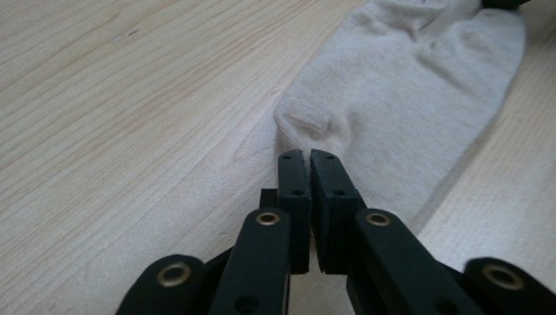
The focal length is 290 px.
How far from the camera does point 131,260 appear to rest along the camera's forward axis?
114 mm

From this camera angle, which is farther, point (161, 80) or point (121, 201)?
point (161, 80)

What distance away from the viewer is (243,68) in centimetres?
15.8

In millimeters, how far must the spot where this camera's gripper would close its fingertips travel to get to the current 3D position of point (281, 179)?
27

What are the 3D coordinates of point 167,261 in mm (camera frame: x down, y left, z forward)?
(22, 24, 61)

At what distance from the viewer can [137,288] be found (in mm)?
54

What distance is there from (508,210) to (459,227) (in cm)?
2.5

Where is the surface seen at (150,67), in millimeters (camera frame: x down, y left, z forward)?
(-50, 71, 158)

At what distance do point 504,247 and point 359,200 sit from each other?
0.280 ft

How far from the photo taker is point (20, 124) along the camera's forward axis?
14.2cm

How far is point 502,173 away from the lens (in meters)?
0.130

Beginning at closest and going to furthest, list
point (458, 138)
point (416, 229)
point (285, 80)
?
point (416, 229) → point (458, 138) → point (285, 80)

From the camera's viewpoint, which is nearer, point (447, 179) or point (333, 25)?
point (447, 179)

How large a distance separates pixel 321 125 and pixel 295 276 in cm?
6.4

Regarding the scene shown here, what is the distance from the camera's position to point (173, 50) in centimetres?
16.4

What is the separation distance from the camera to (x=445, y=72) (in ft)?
0.476

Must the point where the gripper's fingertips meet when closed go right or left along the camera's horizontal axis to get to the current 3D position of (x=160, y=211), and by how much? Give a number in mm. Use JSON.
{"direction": "left", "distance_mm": 60}

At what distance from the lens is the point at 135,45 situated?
6.53 inches

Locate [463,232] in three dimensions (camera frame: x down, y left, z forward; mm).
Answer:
(32, -78, 119)

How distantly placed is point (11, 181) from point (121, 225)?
58mm

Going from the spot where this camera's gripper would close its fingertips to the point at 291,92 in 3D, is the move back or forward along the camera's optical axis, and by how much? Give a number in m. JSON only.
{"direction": "forward", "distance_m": 0.022}

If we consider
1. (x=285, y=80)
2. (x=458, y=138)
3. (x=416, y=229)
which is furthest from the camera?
(x=285, y=80)

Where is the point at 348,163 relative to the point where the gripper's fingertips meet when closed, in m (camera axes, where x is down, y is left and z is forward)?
(-0.005, -0.019, 0.003)

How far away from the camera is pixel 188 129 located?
14.1 cm

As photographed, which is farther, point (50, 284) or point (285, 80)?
point (285, 80)

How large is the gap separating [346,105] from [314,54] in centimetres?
4.5

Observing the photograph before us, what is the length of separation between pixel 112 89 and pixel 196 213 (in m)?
0.086
